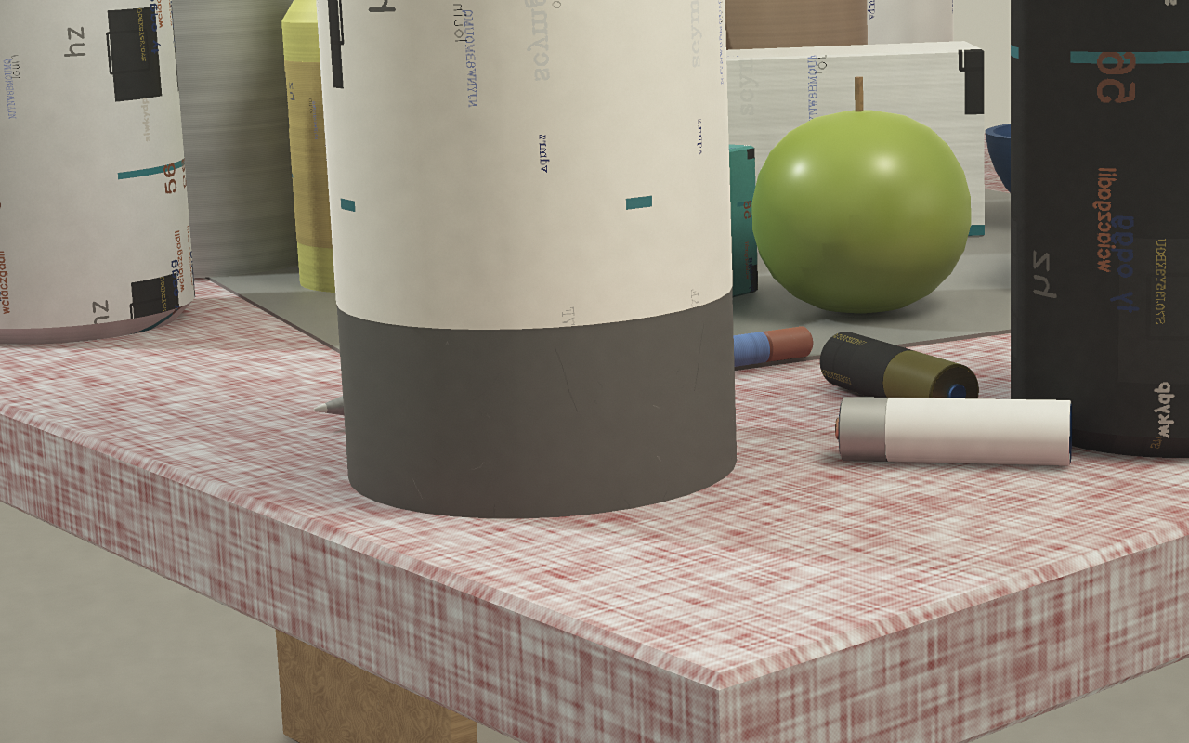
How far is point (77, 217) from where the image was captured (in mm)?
645

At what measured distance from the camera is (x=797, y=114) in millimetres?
773

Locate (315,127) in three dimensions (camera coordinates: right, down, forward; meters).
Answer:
(-0.092, -0.081, 0.710)

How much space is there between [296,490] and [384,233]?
6.7cm

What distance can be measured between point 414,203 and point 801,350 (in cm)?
17.4

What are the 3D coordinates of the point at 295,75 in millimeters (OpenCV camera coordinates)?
(-99, -98, 712)

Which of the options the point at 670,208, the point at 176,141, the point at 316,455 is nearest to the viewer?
the point at 670,208

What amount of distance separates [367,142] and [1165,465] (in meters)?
0.185

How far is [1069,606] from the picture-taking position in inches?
15.82

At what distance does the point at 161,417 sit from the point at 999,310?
251 mm

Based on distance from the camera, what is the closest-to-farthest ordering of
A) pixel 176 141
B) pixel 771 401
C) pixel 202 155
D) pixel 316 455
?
pixel 316 455
pixel 771 401
pixel 176 141
pixel 202 155

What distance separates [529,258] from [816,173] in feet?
0.662

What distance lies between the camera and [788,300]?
26.43 inches

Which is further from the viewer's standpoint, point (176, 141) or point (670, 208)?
point (176, 141)

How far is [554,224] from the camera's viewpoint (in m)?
0.432

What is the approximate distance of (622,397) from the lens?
444mm

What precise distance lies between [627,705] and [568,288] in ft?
0.329

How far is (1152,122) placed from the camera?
452mm

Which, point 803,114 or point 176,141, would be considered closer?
point 176,141

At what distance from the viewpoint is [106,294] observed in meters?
0.653

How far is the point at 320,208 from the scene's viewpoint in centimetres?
71.5

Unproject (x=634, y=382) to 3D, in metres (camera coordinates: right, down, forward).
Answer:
(0.008, 0.002, 0.444)
